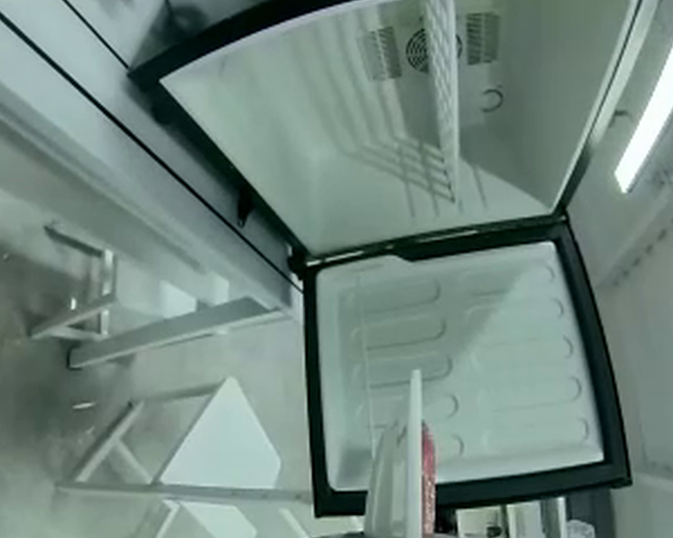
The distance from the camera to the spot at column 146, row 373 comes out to 45.2 in.
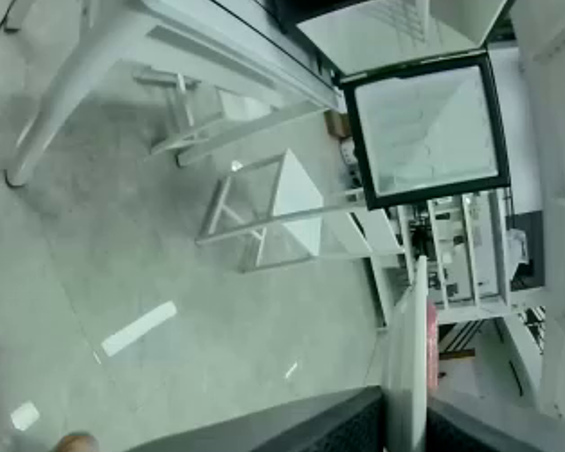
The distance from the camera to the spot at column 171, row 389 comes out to 39.9 in.
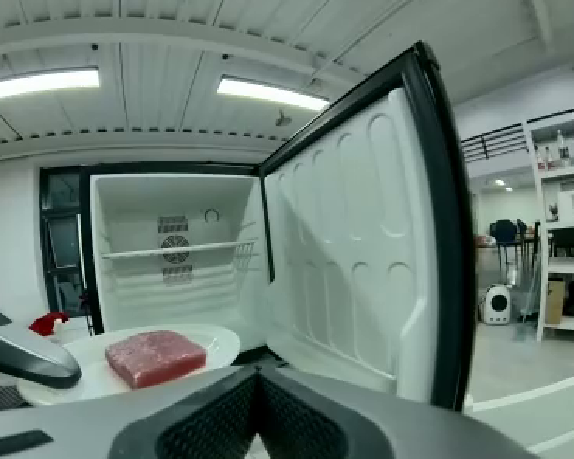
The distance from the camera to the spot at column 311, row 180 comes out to 16.0 in.
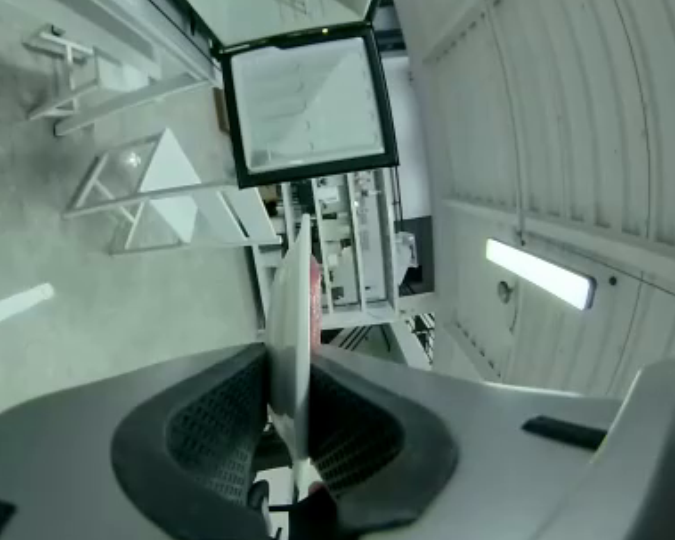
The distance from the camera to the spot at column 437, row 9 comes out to 91.6 in.
